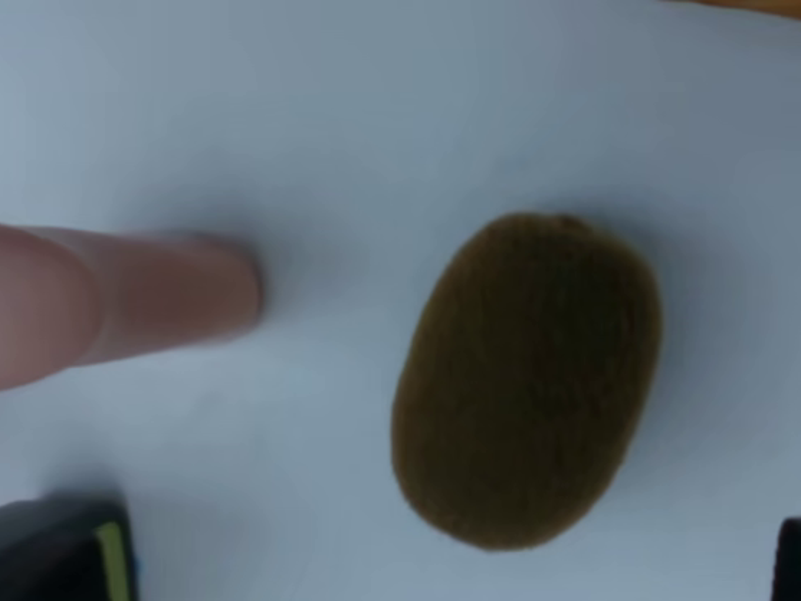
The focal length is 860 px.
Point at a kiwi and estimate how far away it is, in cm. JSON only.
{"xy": [528, 381], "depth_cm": 18.2}
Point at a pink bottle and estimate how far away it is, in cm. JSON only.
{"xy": [82, 302], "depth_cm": 15.0}
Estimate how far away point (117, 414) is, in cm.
24.5
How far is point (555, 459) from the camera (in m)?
0.184
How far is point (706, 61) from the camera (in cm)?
20.9
